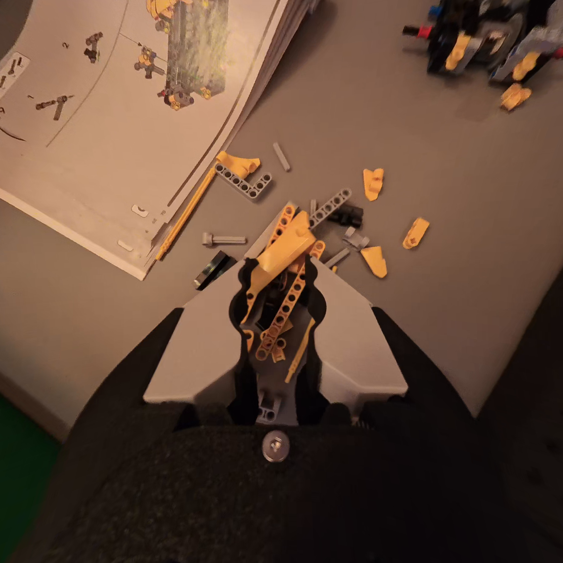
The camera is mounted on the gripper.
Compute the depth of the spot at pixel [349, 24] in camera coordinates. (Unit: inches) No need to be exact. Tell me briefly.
The spot at pixel [349, 24] sits 8 in from the camera.
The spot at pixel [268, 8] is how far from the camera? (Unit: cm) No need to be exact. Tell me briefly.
The camera is separated from the spot at pixel [268, 8] by 16 cm.
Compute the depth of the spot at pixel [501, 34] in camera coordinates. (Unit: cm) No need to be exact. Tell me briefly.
The camera is separated from the spot at pixel [501, 34] by 17 cm.
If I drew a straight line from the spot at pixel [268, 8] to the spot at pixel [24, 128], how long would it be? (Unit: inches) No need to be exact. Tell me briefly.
Straight-line distance, the spot at pixel [268, 8] to the spot at pixel [24, 128]: 8 in.
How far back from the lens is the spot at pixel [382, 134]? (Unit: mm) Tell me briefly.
Measured from the camera, the spot at pixel [382, 134] is 183 mm away.
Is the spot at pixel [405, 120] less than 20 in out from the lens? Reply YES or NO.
YES.
